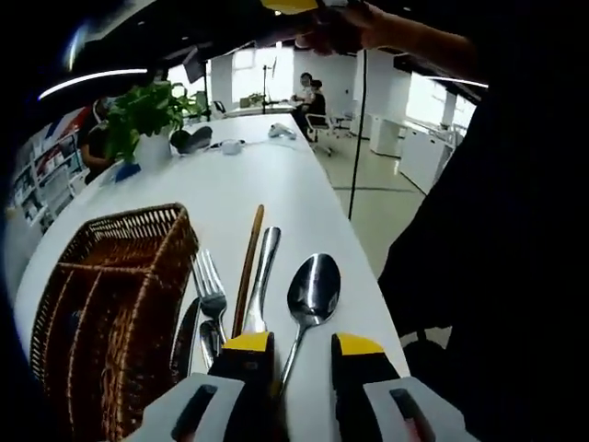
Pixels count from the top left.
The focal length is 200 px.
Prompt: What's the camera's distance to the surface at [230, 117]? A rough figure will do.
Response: 244 cm

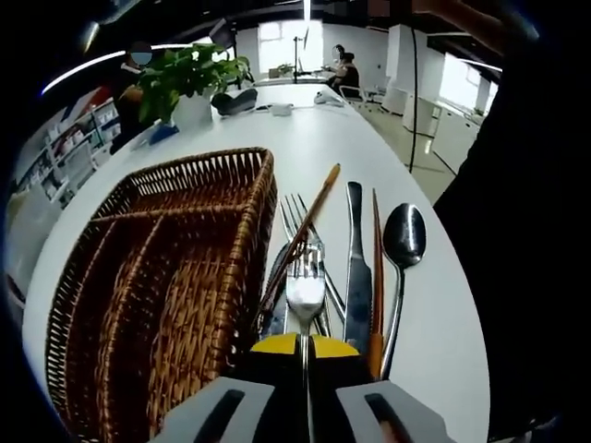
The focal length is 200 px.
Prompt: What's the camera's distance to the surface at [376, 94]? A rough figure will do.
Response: 327 cm

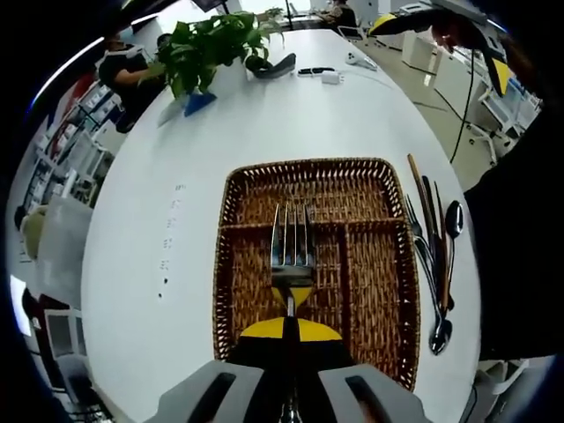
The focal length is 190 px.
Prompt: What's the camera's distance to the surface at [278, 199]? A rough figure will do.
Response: 29 cm

